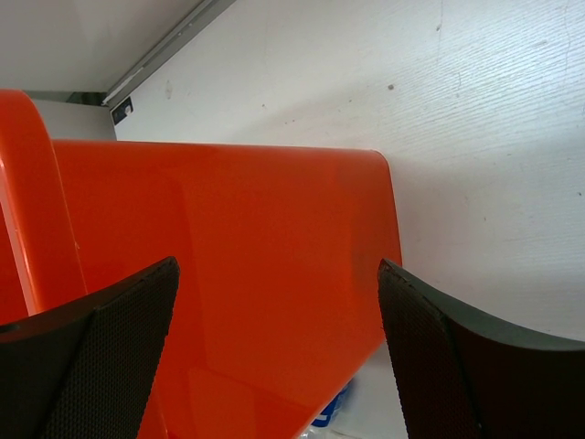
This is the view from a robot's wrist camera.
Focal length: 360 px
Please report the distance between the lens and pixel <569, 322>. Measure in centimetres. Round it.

34 centimetres

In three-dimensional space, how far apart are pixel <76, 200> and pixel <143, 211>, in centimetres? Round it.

3 centimetres

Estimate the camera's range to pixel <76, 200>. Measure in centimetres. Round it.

16 centimetres

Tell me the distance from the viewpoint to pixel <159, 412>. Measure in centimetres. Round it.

17 centimetres

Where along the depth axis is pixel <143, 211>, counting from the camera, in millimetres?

188 millimetres

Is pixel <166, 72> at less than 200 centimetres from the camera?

Yes

